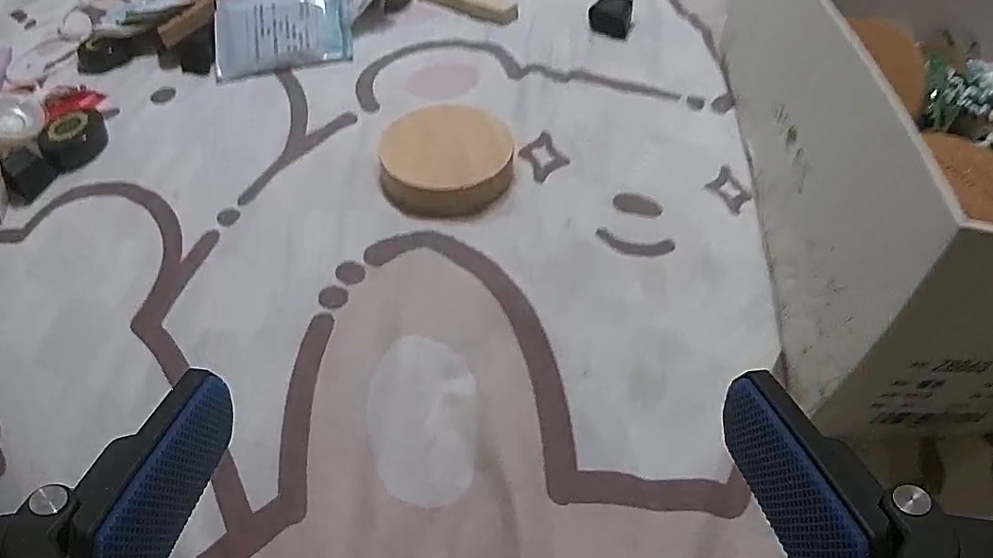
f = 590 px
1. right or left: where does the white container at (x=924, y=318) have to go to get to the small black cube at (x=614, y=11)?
left
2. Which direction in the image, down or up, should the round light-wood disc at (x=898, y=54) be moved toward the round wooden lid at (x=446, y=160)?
down
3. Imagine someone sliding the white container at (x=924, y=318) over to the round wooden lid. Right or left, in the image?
left
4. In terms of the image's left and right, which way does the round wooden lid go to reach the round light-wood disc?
right
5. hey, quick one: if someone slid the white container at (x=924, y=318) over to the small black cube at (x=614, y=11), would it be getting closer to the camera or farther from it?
farther
